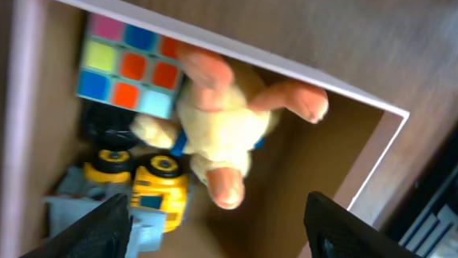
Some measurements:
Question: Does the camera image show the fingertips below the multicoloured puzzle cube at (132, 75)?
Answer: yes

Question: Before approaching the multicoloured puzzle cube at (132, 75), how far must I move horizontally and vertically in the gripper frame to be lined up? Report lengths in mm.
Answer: left by 52 mm, up by 25 mm

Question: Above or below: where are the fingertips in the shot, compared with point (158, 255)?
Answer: above

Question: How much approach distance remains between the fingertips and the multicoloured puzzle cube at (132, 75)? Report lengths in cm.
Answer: 7.8 cm

